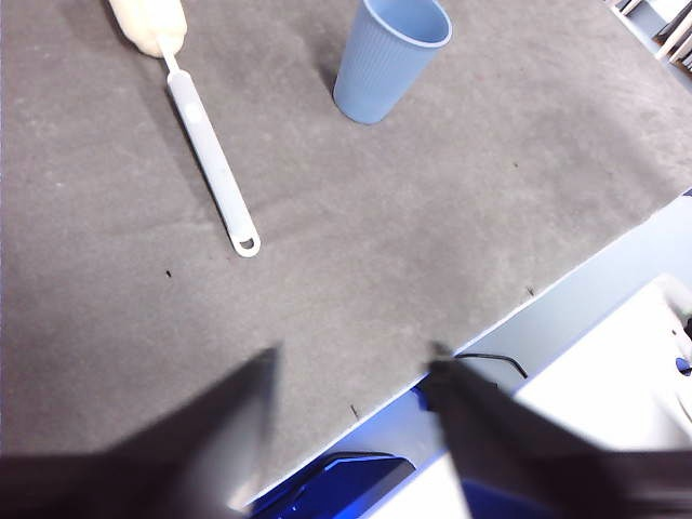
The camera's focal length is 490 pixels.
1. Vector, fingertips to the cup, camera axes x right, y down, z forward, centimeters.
3.4, -20.4, 25.4
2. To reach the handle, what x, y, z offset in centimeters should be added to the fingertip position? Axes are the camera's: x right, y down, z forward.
-8.9, -6.3, 23.2
